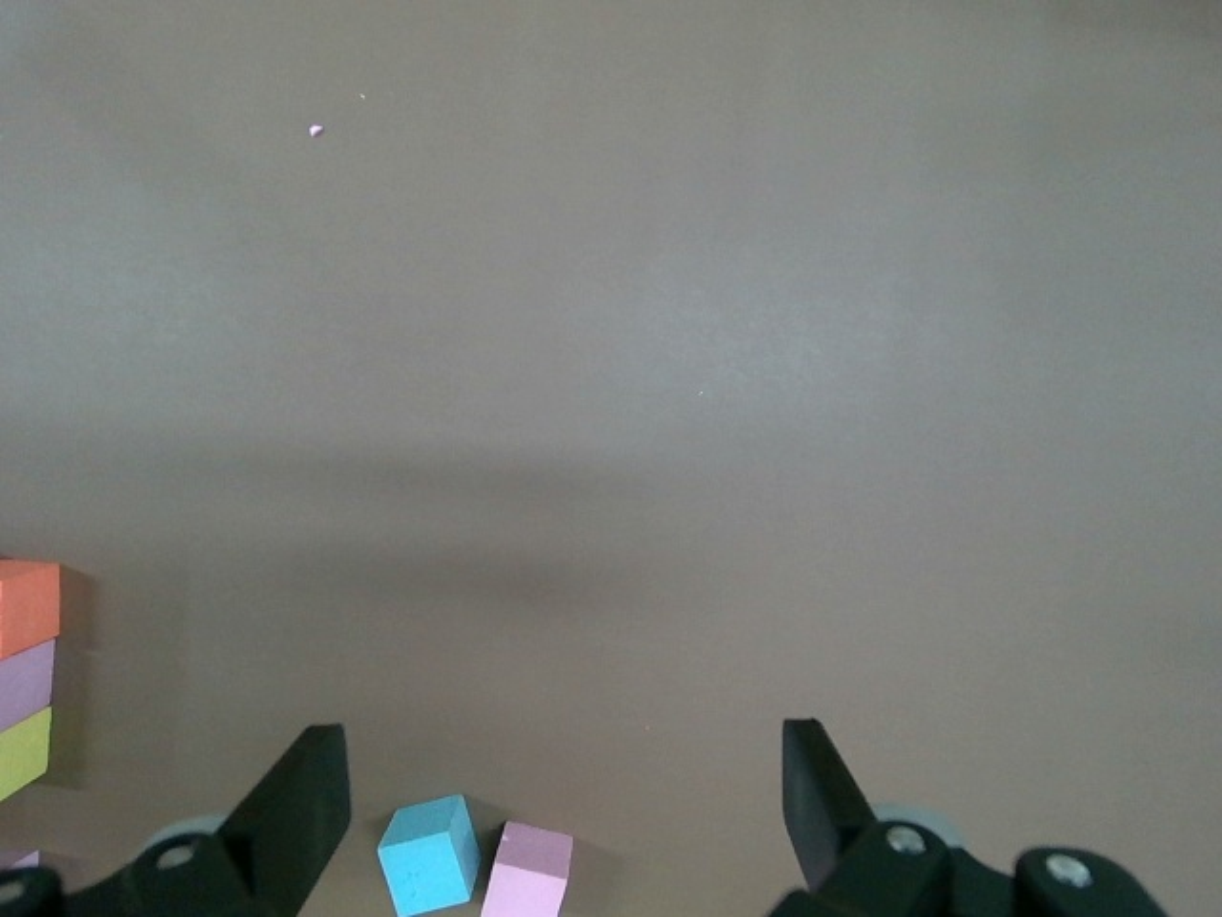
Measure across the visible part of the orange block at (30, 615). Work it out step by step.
True span ~ 6.8 cm
Endpoints: (30, 562), (30, 646)
Span in the image = 646 - 562 = 84 px
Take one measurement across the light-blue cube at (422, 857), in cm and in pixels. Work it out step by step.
True span ~ 7.6 cm
Endpoints: (381, 868), (476, 844)
Span in the image = sqrt((476 - 381)**2 + (868 - 844)**2) = 98 px
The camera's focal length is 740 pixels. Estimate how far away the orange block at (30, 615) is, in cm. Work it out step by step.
Distance = focal length * true span / span in the image = 740 * 6.8 / 84 = 59.9 cm
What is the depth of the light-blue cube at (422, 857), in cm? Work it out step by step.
Distance = focal length * true span / span in the image = 740 * 7.6 / 98 = 57.4 cm
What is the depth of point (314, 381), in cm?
60.0
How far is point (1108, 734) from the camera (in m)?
0.610
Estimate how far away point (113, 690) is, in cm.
62.8
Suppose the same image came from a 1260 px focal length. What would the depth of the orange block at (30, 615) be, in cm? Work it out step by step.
Distance = focal length * true span / span in the image = 1260 * 6.8 / 84 = 102.0 cm
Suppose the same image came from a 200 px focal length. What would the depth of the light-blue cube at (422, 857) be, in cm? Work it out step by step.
Distance = focal length * true span / span in the image = 200 * 7.6 / 98 = 15.5 cm
